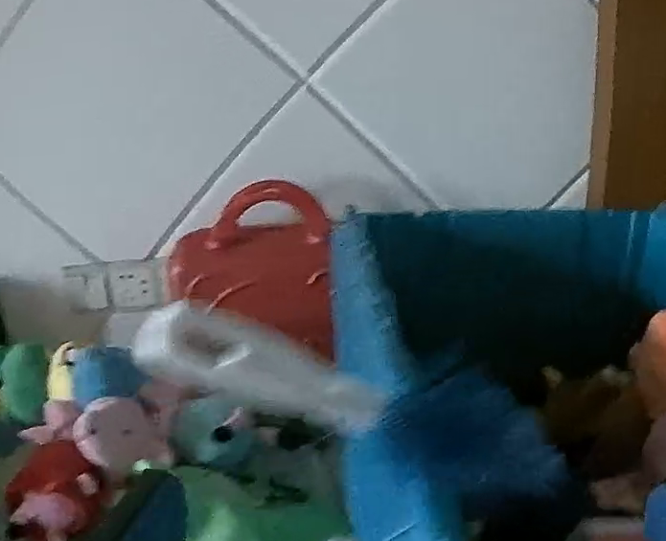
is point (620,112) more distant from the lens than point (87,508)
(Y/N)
Y
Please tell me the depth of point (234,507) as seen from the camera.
51.1 cm
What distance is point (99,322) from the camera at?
90.0 cm
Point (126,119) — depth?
80.1 cm
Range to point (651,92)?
71.9 cm
